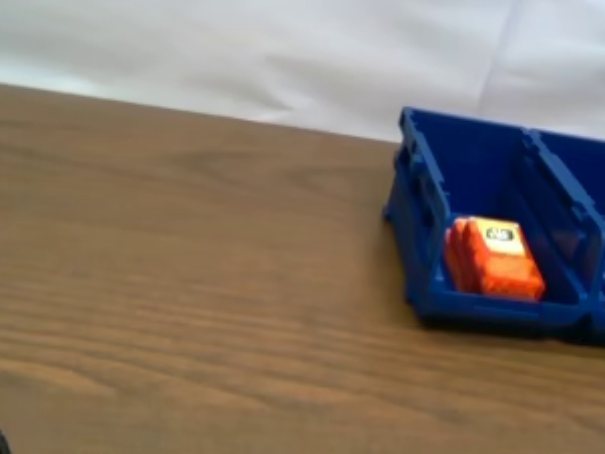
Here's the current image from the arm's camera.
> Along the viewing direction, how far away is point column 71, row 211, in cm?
44.0 centimetres.
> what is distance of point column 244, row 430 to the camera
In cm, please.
30.9 centimetres.
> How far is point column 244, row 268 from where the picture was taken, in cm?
41.9 centimetres.
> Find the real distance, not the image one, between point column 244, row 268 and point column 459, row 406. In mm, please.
158 millimetres.
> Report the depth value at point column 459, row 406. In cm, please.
34.7 centimetres.
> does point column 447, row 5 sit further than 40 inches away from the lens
No.
